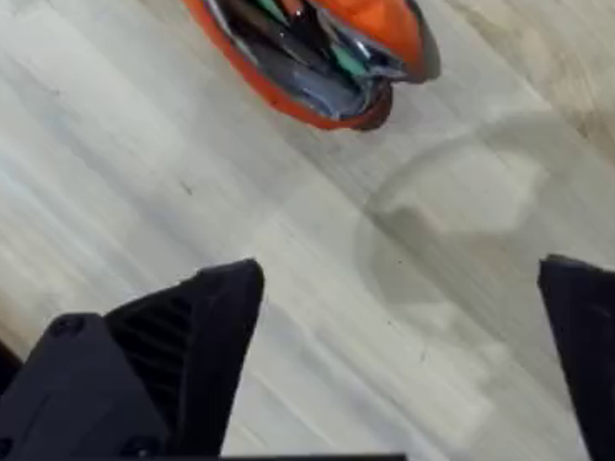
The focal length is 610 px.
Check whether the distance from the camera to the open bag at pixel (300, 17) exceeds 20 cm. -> Yes.
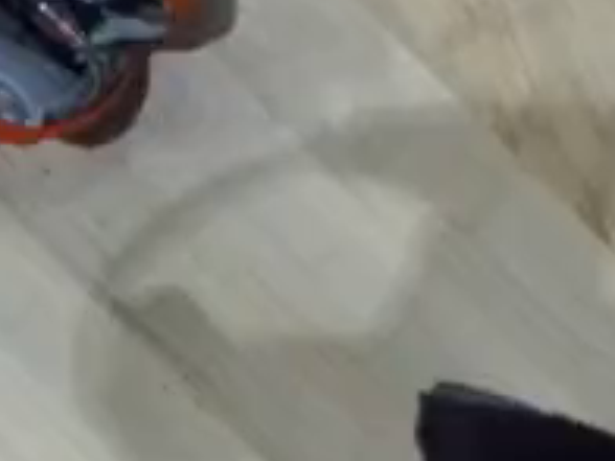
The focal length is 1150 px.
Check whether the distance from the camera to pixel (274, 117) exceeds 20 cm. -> Yes.
